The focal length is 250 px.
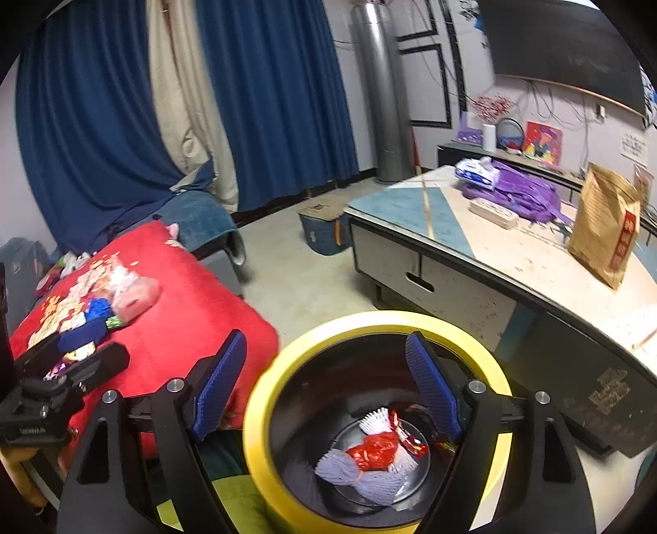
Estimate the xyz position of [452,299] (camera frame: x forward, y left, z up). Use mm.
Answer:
(607, -334, -77)

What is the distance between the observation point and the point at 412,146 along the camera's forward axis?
6.663 feet

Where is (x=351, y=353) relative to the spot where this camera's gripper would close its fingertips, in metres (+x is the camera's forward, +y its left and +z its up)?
(0.192, -0.032, -0.075)

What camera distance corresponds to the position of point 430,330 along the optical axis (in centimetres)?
27.5

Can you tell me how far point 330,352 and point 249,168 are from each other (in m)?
1.799

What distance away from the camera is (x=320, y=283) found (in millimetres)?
1217

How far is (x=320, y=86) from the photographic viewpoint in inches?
66.43

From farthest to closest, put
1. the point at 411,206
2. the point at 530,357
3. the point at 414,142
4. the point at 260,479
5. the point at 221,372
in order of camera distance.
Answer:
the point at 414,142
the point at 411,206
the point at 530,357
the point at 260,479
the point at 221,372

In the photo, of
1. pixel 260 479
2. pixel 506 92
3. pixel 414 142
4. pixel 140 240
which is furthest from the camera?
pixel 414 142

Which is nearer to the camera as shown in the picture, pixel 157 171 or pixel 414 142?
pixel 157 171

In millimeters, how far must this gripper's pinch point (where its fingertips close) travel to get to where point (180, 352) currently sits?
183

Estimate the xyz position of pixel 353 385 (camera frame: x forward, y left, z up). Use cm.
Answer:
(36.2, -4.2, -18.0)

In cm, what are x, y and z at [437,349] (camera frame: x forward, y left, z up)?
(27.6, -13.6, -9.7)

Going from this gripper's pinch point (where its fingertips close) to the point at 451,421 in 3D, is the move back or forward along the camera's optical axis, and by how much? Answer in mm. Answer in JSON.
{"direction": "back", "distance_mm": 64}

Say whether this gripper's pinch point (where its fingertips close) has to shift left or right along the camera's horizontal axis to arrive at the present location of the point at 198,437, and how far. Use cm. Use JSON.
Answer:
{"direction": "left", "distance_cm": 4.3}

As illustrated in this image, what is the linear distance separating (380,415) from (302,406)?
17.9cm

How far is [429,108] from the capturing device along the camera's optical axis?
69.57 inches

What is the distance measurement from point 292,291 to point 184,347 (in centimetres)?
98.6

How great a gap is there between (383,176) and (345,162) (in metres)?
0.387

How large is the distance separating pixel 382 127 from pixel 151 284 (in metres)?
2.185

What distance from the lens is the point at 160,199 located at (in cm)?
141.3

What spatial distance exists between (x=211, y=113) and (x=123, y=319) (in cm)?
172.3

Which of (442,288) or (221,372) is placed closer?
(221,372)

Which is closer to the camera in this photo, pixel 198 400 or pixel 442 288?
pixel 198 400

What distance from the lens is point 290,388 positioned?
27.7 cm

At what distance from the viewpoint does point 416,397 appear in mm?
362

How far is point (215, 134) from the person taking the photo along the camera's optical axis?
57.98 inches
